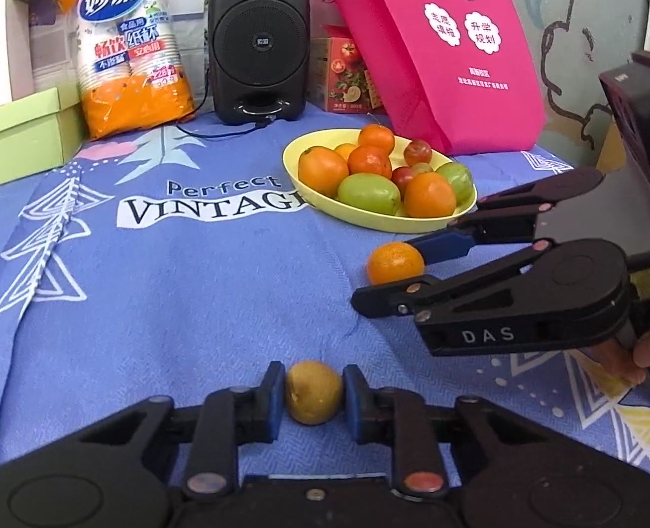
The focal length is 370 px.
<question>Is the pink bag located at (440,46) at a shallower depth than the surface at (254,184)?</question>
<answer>nope</answer>
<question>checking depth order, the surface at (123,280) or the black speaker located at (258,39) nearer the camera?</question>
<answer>The surface at (123,280) is closer.</answer>
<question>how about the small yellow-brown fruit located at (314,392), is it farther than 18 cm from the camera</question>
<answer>nope</answer>
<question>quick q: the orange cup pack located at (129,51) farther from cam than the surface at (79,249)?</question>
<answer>yep</answer>
